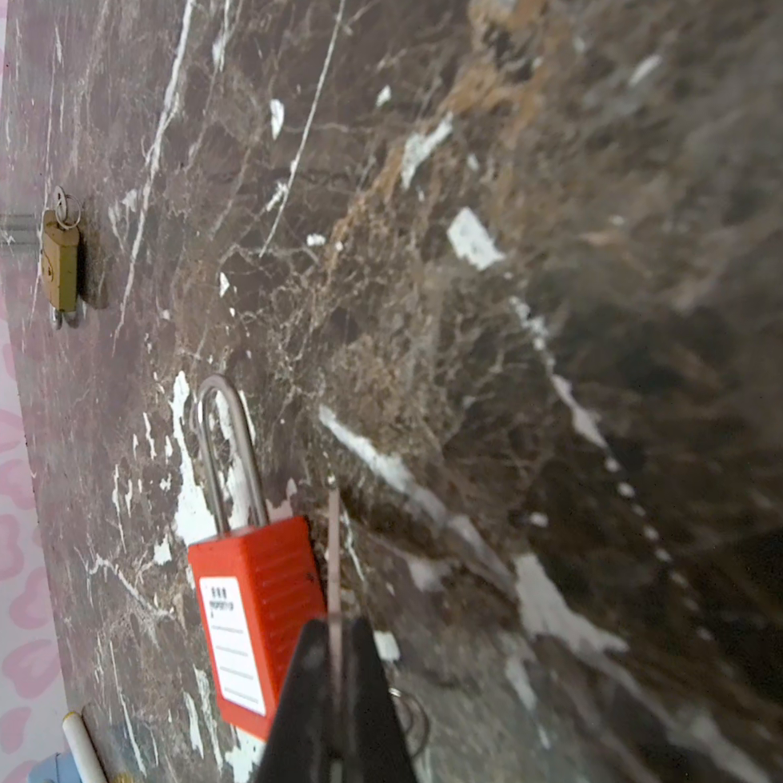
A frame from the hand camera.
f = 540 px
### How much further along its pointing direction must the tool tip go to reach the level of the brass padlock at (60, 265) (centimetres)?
Close to 22 centimetres.

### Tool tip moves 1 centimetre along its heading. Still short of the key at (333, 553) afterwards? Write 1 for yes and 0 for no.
1

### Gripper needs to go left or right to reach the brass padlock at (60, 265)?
Easy: left.

